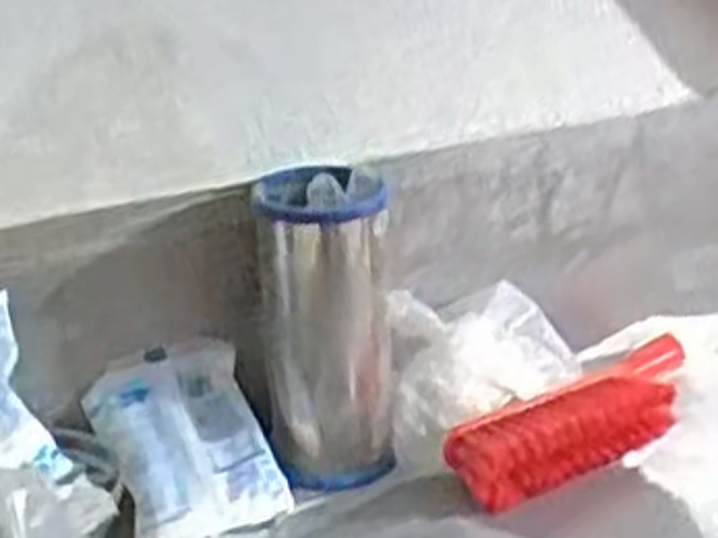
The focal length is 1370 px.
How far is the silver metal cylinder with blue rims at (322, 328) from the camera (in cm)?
98.1
